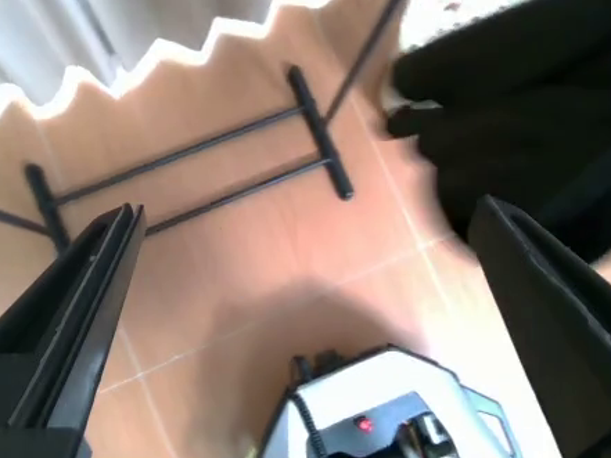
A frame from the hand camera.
Of the spot at column 47, row 60 and the spot at column 251, row 10, the one sitting further away is the spot at column 251, row 10.
The spot at column 28, row 234 has a depth from the camera of 45.3 inches.
The camera is separated from the spot at column 179, row 278 by 47.1 inches.
In this image, the depth of the spot at column 172, row 168 is roughly 48.2 inches.
In camera coordinates, the spot at column 168, row 38 has a depth of 47.6 inches.
A string stretched from the spot at column 168, row 38 to the spot at column 172, row 168 would measure 13.8 inches.
Measured from the camera, the spot at column 184, row 454 is 44.5 inches away.
